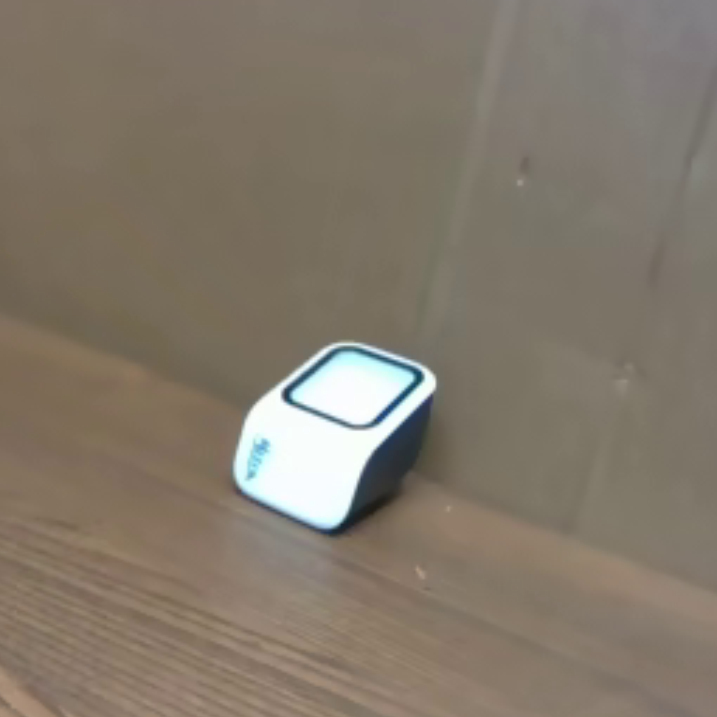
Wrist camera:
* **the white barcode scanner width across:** 11.2 centimetres
